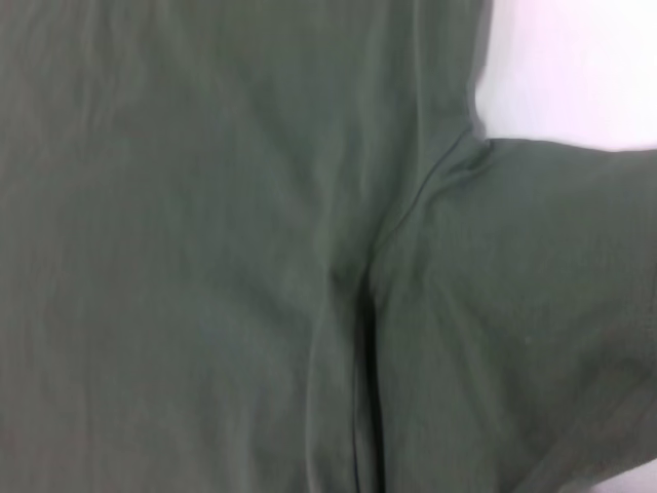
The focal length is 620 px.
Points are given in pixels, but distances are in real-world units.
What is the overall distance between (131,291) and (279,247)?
96mm

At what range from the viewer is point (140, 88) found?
351 millimetres

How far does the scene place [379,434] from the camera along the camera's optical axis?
0.767 feet

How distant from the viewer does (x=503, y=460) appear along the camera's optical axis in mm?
211

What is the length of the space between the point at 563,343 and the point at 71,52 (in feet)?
1.124

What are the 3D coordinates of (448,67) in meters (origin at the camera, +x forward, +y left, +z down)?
(0.246, -0.045, -0.071)

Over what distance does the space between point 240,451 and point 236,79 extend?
0.579ft

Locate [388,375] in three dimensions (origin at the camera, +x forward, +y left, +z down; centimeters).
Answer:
(23.5, -2.0, 4.8)

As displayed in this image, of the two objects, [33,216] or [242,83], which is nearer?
[242,83]

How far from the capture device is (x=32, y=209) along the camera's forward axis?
38.4 centimetres

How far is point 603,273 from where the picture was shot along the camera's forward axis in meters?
0.206

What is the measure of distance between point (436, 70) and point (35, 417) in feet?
0.913

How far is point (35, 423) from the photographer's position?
342 millimetres

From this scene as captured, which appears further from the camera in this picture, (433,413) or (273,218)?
(273,218)

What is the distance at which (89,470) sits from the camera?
312mm

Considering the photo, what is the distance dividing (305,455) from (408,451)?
4.4 centimetres

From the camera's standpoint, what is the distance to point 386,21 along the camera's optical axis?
0.268m

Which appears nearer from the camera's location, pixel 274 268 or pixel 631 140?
pixel 631 140

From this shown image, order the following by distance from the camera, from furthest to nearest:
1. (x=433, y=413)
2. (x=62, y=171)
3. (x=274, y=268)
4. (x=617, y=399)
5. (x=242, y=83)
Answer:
(x=62, y=171)
(x=242, y=83)
(x=274, y=268)
(x=433, y=413)
(x=617, y=399)

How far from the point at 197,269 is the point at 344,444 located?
0.112 m

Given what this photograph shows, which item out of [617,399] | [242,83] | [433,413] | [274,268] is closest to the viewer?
[617,399]

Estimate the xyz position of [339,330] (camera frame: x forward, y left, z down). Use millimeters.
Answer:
(249, -2, 33)

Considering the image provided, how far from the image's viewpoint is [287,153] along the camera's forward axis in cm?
28.3
